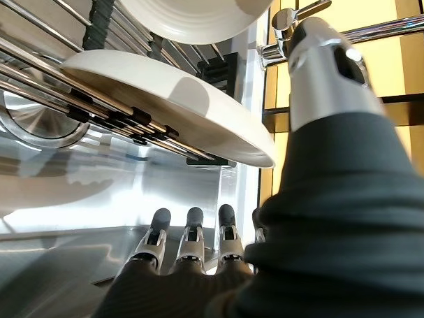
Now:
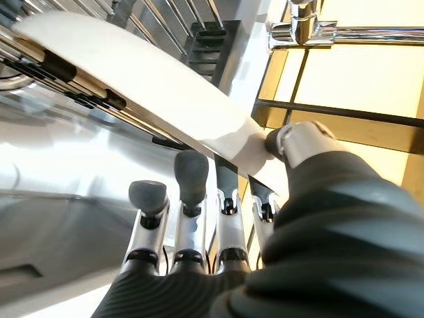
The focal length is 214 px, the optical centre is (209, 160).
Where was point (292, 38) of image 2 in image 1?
[281, 55]
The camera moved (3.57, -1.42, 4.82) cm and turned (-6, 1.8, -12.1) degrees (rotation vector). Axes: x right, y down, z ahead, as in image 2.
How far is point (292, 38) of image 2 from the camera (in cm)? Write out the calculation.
In image 1: (281, 55)
Lens distortion: small
Corrected for the turn = (281, 55) rotated by (6, -1.8, 12.1) degrees = (301, 45)
Shift in x = 301 - 292 = 9 px, too small to triangulate
Depth by eye ≈ 39.0 cm
